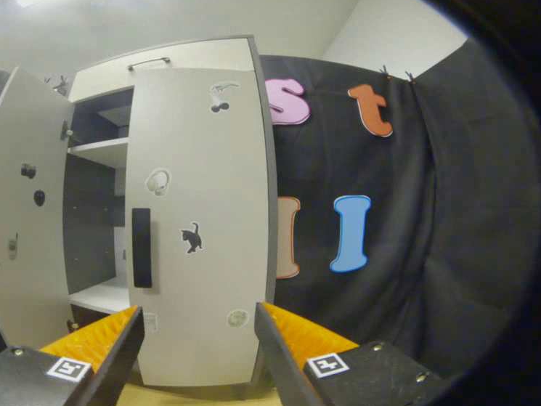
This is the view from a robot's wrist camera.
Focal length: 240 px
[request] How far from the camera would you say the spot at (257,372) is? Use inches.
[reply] Its depth is about 15.5 inches.
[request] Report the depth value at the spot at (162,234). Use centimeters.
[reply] The spot at (162,234) sits about 39.4 centimeters away.
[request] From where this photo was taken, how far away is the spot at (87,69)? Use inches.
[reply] Roughly 16.3 inches.
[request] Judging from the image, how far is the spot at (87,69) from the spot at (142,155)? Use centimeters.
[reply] ~42.4 centimeters
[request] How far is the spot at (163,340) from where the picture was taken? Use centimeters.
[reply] It's about 37.3 centimeters away.
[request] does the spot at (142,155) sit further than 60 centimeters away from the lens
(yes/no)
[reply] No.
